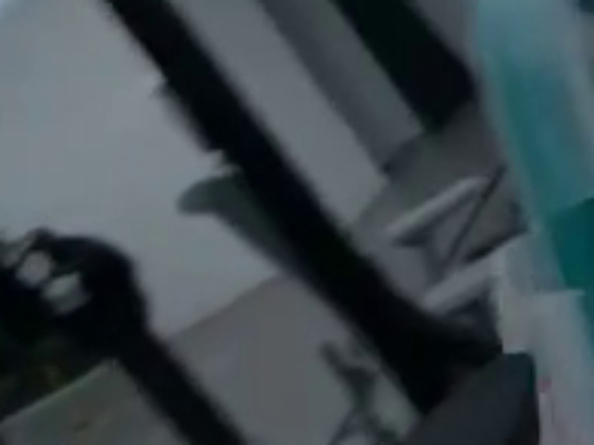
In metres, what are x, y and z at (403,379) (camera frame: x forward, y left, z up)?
(0.802, -0.087, -0.127)

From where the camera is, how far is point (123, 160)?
195.41 inches

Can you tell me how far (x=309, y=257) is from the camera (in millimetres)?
777

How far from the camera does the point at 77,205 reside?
196.41 inches

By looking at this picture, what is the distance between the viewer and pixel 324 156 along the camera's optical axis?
196.78 inches

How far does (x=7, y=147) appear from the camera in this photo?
195.36 inches

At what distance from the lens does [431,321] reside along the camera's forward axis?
0.796 meters

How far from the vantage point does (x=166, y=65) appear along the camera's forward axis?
75.0 cm

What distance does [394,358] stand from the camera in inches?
31.37

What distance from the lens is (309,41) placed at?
16.472ft
